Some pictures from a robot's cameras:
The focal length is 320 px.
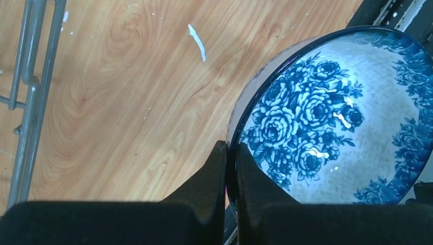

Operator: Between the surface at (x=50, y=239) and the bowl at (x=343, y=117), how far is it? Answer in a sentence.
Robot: The bowl at (x=343, y=117) and the surface at (x=50, y=239) sit about 18.3 cm from each other.
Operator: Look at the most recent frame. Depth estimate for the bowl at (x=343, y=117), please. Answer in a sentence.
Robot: The picture puts the bowl at (x=343, y=117) at a depth of 19.0 cm.
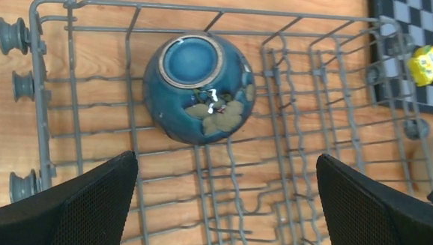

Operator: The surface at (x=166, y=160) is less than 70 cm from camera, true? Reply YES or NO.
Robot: YES.
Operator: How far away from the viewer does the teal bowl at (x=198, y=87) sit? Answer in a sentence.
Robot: The depth of the teal bowl at (x=198, y=87) is 29.0 cm.
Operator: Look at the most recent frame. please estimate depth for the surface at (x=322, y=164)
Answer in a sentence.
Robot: The z-distance from the camera to the surface at (x=322, y=164) is 13.4 cm.
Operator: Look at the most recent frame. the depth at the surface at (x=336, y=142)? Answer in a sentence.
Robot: Seen from the camera, the surface at (x=336, y=142) lies at a depth of 47.2 cm.
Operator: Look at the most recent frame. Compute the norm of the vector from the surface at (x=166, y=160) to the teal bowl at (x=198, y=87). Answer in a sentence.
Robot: Going straight from the surface at (x=166, y=160) to the teal bowl at (x=198, y=87) covers 11.9 cm.
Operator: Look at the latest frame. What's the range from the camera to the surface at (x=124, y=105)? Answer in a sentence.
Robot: The z-distance from the camera to the surface at (x=124, y=105) is 36.0 cm.
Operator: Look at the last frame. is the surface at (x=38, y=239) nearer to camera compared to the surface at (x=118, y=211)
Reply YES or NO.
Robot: YES.
